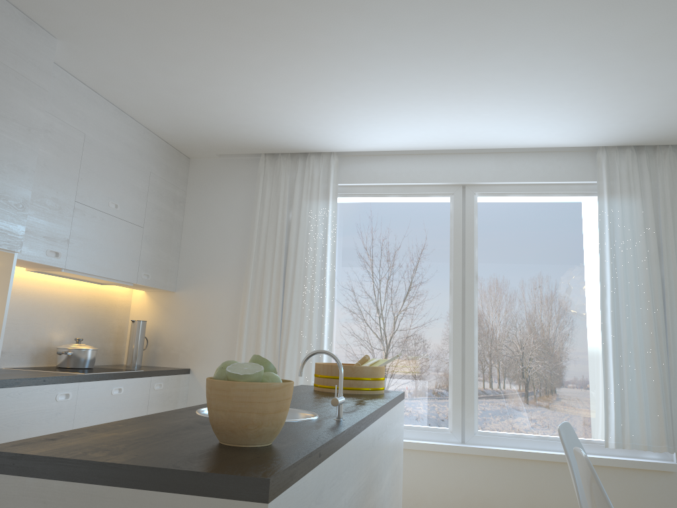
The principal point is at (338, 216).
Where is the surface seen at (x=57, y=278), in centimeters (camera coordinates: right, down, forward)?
(-192, 42, 399)

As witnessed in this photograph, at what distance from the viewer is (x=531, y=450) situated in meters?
4.05

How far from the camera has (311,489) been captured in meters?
1.28

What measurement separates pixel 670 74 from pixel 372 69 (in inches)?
63.4

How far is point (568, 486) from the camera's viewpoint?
3929 millimetres

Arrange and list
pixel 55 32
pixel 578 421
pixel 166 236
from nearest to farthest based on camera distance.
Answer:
pixel 55 32 → pixel 578 421 → pixel 166 236

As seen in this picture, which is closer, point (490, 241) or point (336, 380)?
point (336, 380)

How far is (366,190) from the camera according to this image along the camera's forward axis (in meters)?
4.74

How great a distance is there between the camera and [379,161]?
471 cm

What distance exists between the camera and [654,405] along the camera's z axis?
151 inches

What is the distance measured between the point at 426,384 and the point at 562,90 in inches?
90.1

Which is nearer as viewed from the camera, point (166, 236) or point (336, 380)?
point (336, 380)

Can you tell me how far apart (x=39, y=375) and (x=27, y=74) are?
1572 mm

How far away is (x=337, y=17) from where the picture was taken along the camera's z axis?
110 inches

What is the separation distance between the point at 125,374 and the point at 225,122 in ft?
6.01

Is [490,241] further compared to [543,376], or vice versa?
[490,241]

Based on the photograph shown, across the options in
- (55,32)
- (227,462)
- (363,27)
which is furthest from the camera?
(55,32)

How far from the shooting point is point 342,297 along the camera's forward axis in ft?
15.2

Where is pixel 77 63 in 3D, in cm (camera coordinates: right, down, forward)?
(-151, -89, 339)

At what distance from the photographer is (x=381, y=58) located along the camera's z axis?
10.3 ft

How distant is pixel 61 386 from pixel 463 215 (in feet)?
9.86

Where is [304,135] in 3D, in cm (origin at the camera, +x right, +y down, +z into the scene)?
(-25, -61, 436)

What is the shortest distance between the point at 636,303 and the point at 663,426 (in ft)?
2.59
